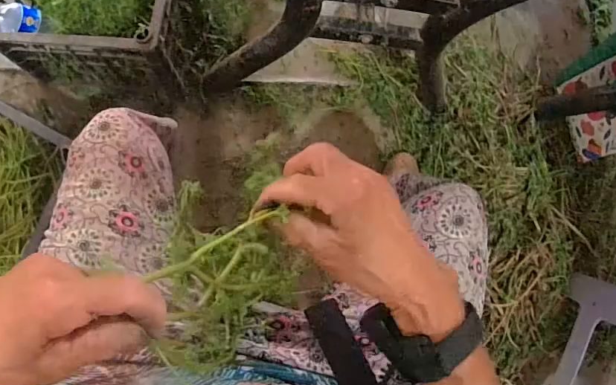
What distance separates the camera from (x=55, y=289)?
0.17 m

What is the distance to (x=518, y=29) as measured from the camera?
3.431ft

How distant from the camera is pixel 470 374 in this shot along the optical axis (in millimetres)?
275

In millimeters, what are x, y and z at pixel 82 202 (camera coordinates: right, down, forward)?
(-210, 11, 392)

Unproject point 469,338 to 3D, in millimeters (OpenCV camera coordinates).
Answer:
(115, 96, 285)

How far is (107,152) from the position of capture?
0.42 metres

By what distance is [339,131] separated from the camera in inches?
37.95

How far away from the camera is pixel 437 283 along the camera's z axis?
0.28 m

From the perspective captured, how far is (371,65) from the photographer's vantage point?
96.8 centimetres

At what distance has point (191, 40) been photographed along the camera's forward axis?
2.963ft

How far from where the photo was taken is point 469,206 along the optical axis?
1.560 ft
